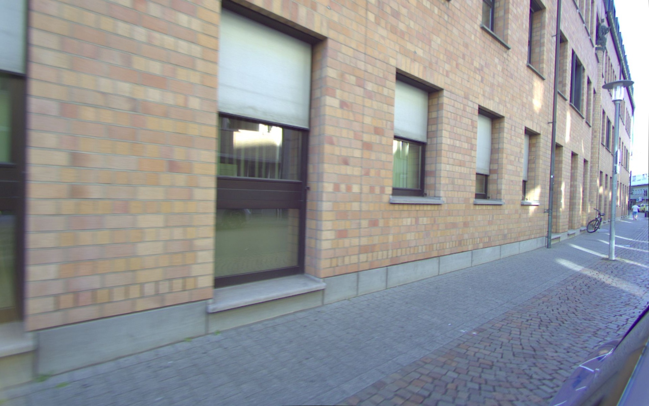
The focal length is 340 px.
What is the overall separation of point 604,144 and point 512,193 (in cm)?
1763

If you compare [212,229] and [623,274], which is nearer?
[212,229]

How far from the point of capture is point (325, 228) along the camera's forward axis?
180 inches

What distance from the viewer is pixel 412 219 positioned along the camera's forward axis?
19.3ft

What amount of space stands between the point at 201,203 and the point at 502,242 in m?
7.77

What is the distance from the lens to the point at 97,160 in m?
2.84

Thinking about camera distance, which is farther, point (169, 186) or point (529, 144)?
point (529, 144)

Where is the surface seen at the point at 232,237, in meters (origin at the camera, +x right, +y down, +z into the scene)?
(-1.13, 0.48, 4.31)

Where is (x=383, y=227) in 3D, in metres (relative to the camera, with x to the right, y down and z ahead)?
(1.00, 0.44, 5.36)

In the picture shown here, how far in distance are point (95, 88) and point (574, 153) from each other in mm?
17564

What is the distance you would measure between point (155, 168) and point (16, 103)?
44.3 inches

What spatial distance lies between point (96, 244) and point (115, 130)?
3.15 ft

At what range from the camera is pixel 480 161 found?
819cm

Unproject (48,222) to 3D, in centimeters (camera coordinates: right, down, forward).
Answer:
(-215, 18, 265)

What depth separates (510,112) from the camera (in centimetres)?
857

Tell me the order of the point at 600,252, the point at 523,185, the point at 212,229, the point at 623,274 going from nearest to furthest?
the point at 212,229, the point at 623,274, the point at 523,185, the point at 600,252

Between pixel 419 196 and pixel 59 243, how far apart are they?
537cm

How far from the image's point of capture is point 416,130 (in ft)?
20.8

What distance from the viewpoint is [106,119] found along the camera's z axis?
2896mm

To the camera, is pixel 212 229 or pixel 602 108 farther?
pixel 602 108

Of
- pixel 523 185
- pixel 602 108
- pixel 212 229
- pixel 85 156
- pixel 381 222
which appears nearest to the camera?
pixel 85 156

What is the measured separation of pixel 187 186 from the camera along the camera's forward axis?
11.0ft

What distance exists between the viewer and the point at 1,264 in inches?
113
